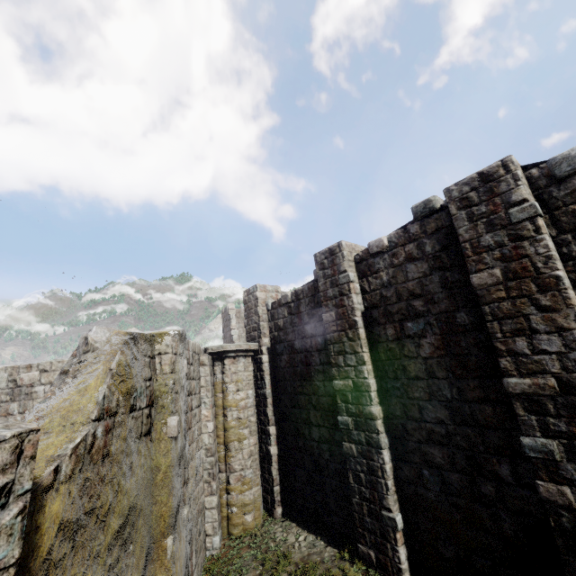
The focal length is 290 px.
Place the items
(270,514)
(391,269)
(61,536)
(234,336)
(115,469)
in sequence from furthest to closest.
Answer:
(234,336), (270,514), (391,269), (115,469), (61,536)

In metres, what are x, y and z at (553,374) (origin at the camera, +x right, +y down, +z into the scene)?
(4.36, 1.43, 4.73)

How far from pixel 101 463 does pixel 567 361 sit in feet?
22.2

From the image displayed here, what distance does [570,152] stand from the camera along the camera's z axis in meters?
5.06

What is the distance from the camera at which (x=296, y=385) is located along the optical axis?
10.4 metres

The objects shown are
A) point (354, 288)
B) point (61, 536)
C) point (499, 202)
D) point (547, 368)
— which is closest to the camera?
point (61, 536)

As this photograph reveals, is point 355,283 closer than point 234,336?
Yes

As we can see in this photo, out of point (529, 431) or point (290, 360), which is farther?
point (290, 360)

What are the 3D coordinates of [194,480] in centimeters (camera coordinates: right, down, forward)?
(-256, 529, 793)

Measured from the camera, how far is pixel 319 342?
31.5 feet

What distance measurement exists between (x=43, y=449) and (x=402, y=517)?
7585 millimetres

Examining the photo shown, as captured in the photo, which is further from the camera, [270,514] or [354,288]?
[270,514]

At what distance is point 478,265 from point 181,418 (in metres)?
6.67

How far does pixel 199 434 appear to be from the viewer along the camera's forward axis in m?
9.05

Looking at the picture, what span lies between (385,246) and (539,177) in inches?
131

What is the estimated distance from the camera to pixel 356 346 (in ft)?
25.9

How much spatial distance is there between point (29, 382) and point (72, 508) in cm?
972

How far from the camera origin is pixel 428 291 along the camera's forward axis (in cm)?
686

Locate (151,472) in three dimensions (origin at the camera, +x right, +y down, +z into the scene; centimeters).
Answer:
(-224, 303, 473)

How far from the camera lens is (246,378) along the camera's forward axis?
1117 cm

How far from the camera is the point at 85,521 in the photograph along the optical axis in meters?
2.80

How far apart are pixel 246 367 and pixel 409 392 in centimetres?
631

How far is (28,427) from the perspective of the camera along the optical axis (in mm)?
1849
